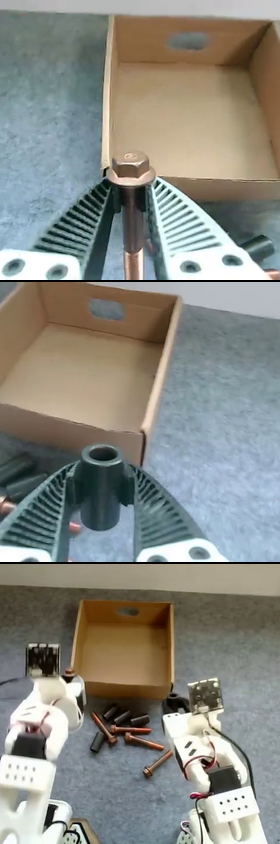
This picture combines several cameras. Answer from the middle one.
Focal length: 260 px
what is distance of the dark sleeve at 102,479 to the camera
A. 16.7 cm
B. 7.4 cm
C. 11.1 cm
C
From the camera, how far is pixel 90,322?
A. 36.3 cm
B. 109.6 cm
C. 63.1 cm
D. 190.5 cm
A
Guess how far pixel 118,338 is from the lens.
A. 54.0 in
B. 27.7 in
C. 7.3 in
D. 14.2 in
D
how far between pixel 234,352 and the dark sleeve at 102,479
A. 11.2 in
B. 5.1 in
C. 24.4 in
A
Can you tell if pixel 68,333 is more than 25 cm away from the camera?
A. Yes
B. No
A
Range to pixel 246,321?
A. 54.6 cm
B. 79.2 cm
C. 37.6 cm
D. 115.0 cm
C
